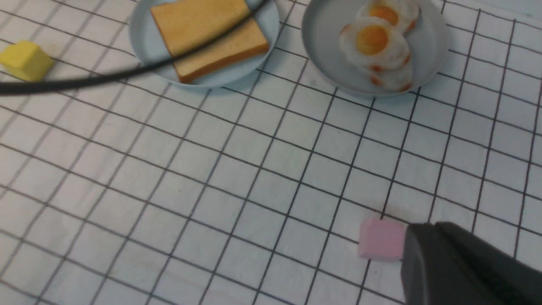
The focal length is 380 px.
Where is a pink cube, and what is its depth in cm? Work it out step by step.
Location: (381, 246)
Edge pixels: (379, 260), (383, 220)
Size in the image = sqrt((383 - 379)^2 + (260 - 220)^2) = 40 px
True size: about 4.0 cm
Depth = focal length * true size / size in the image = 380 * 4.0 / 40 = 38.0 cm
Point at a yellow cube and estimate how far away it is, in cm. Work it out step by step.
Location: (27, 62)
Edge pixels: (12, 74), (40, 47)
Size in the image = sqrt((40 - 12)^2 + (74 - 47)^2) = 39 px
True size: about 4.7 cm
Depth = focal length * true size / size in the image = 380 * 4.7 / 39 = 45.8 cm
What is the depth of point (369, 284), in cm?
39.0
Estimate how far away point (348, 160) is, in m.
0.440
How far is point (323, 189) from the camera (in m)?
0.426
